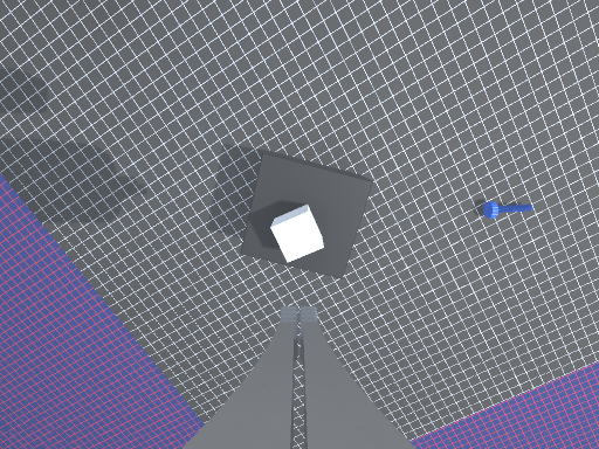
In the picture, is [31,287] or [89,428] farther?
[89,428]

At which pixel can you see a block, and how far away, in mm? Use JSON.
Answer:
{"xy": [297, 233], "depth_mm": 194}

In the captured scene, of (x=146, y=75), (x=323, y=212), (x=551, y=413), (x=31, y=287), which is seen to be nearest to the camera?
(x=323, y=212)

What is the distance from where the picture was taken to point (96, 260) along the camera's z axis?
288 mm

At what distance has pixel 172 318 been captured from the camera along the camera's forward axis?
30.1 centimetres

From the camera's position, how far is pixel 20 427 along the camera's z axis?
1.13 m

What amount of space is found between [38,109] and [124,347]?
1.01 m

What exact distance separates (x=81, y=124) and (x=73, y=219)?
0.09 m

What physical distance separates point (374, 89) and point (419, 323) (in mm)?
219

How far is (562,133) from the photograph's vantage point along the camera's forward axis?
0.25m

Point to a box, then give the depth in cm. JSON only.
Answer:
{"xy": [324, 201], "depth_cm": 21.5}

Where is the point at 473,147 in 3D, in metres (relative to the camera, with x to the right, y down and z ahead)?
(0.146, -0.064, 0.256)

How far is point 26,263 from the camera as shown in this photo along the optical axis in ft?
3.17

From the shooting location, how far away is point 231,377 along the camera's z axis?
0.32 metres

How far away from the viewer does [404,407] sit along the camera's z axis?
0.32 meters

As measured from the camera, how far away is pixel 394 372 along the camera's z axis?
1.023ft

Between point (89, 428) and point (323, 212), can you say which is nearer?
point (323, 212)

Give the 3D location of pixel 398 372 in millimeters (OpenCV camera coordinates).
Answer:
(101, 152, 312)

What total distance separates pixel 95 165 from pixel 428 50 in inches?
11.53

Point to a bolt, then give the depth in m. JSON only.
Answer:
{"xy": [494, 209], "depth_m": 0.254}
